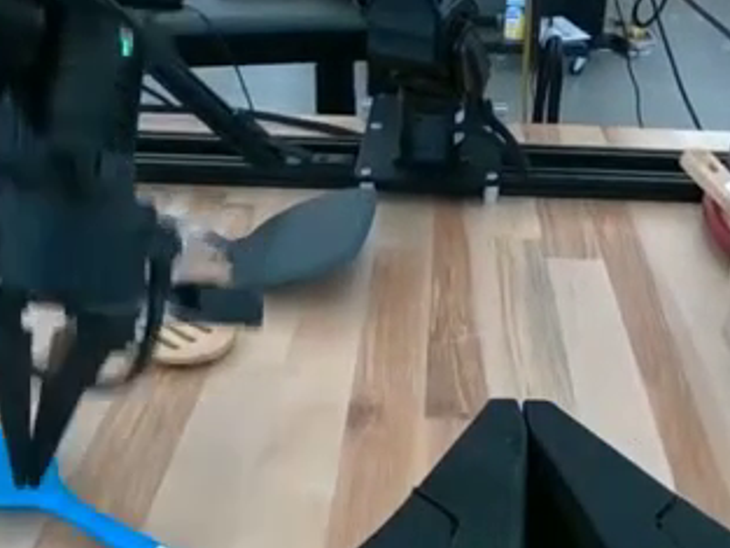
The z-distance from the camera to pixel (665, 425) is 41.4 centimeters.
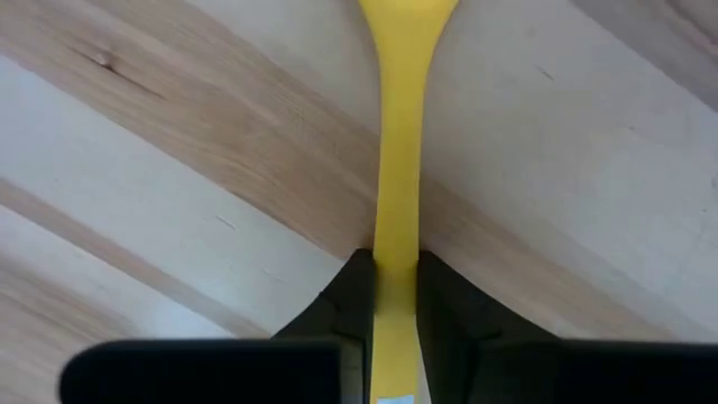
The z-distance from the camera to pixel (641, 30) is 8.6 centimeters.
